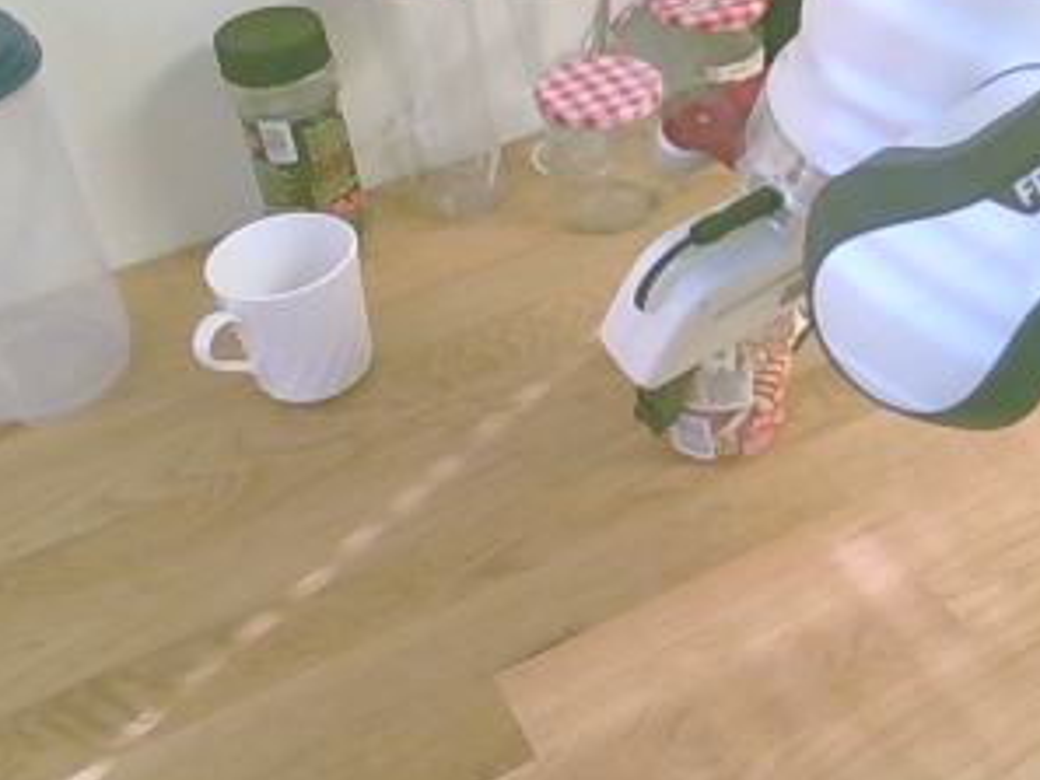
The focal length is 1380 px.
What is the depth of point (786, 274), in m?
0.624
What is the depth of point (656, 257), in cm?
57.2
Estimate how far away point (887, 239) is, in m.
0.431
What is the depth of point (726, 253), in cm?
57.5
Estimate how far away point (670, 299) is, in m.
0.571
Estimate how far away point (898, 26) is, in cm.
49.1
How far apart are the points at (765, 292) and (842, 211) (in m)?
0.172
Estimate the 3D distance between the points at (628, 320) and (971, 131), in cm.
19.5
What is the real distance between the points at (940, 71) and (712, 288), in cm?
13.2
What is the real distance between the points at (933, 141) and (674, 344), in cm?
17.5
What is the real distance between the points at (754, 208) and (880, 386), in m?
0.139
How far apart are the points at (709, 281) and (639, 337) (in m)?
0.046
